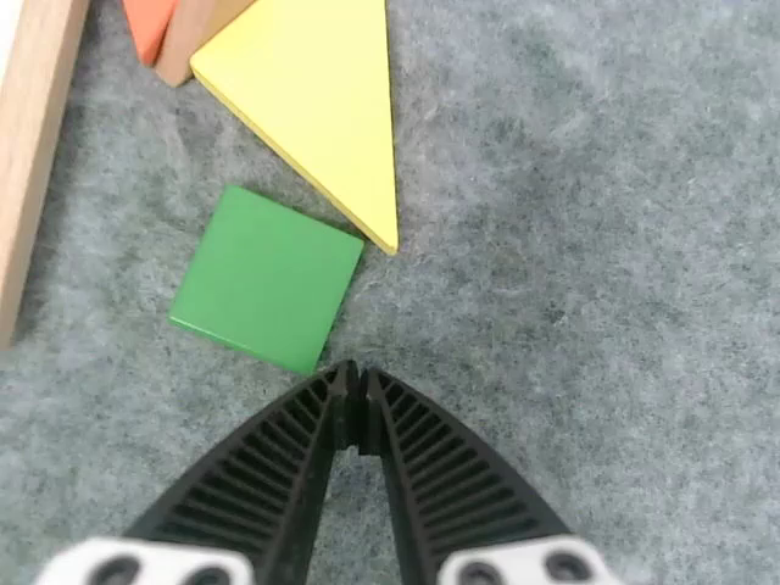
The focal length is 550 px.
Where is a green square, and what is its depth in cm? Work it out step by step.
Position in the image: (266, 278)
Edge pixels: (197, 250), (337, 310)
Size in the image = √((337 - 197)² + (310 - 250)²) = 152 px
Real size ≈ 3.4 cm
Depth = focal length × real size / size in the image = 550 × 3.4 / 152 = 12.3 cm
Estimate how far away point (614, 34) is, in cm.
16.5
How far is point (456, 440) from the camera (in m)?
0.102
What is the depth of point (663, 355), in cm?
15.8
